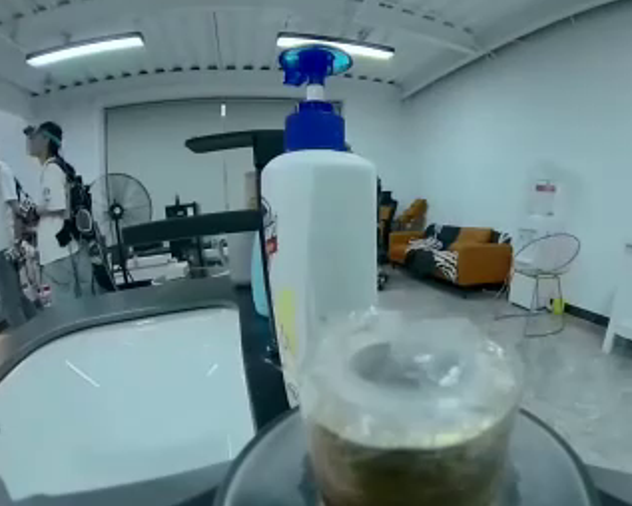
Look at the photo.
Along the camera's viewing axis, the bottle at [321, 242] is 5.1 in out.
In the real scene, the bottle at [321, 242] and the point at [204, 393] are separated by 7.2 in, point to point.
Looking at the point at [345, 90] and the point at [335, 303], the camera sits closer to the point at [335, 303].
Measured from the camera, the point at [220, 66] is 167.6 in away.
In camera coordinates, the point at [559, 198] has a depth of 81.1 in.
